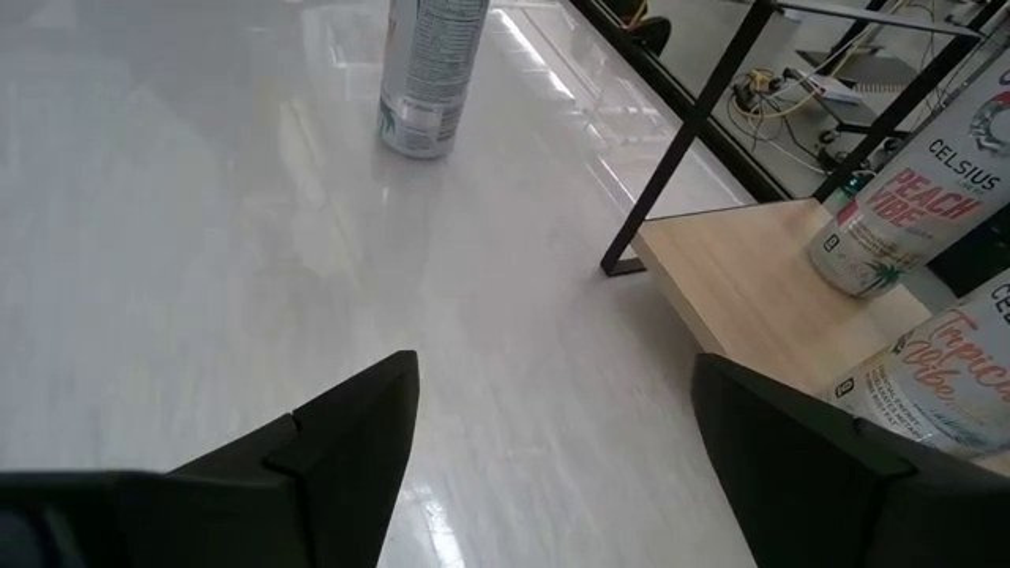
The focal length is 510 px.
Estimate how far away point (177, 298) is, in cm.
25.1
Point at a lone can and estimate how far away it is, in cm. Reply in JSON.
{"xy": [426, 71], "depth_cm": 32.6}
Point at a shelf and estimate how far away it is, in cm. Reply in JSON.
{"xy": [742, 292], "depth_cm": 31.1}
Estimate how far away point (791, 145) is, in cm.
270.1
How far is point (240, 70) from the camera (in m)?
0.383
